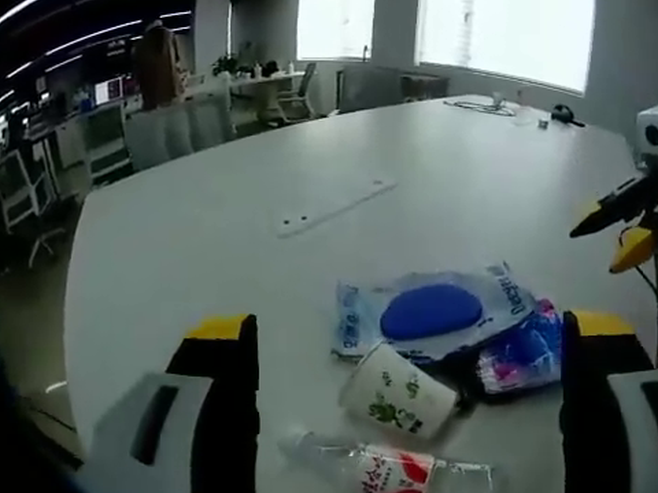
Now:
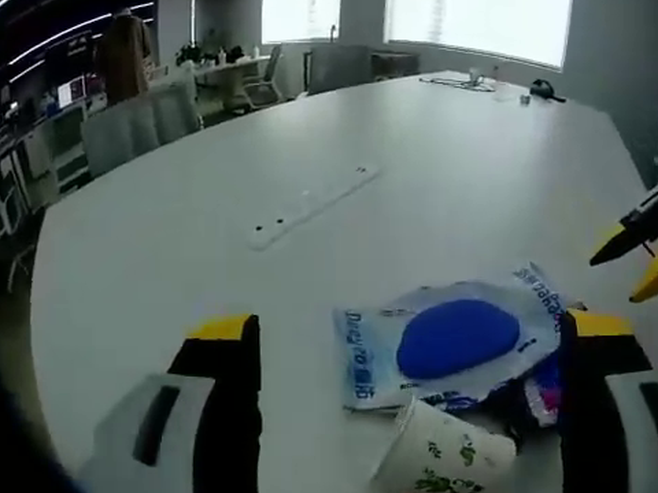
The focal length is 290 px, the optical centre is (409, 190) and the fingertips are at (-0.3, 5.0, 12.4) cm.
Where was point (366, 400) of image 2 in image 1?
[351, 349]
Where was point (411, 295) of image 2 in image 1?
[402, 278]
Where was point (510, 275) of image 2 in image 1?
[482, 269]
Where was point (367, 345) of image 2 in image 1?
[358, 310]
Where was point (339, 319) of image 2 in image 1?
[340, 290]
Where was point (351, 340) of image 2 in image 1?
[346, 304]
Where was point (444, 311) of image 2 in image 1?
[423, 292]
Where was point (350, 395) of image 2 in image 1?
[338, 344]
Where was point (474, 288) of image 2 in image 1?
[452, 276]
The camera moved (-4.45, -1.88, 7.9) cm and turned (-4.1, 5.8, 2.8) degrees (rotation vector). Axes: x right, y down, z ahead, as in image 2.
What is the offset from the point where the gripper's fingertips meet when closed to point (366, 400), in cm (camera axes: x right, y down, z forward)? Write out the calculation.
Match in image 1: (351, 349)
Lens distortion: too large to triangulate
Depth by eye ≈ 17.8 cm
Right of the camera ≈ -3.3 cm
Down from the camera ≈ 16.1 cm
Offset = (right, down, depth) - fingertips = (-3.3, 16.1, 17.8) - (-0.3, 5.0, 12.4) = (-3.0, 11.1, 5.4) cm
Between the fingers? no
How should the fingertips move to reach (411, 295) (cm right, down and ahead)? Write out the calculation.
Match in image 1: (402, 278)
Lens distortion: small
Corrected for the turn = (402, 278) rotated by (4.1, -5.8, -2.8) degrees = (377, 257)
Shift in y = 257 - 295 = -38 px
Pixels from centre = 257 - 190 = 67 px
Depth = (focal length × move down - pixels from centre × move ahead) / shift = (290 × (-1.88) - 67 × 7.9) / (-38) = (-545.2 - 529.3) / (-38) = -1074.5 / (-38) = 28.3 cm
Right of the camera ≈ 0.3 cm
Down from the camera ≈ 10.6 cm
Offset = (right, down, depth) - fingertips = (0.3, 10.6, 28.3) - (-0.3, 5.0, 12.4) = (0.6, 5.6, 15.9) cm
Between the fingers? no
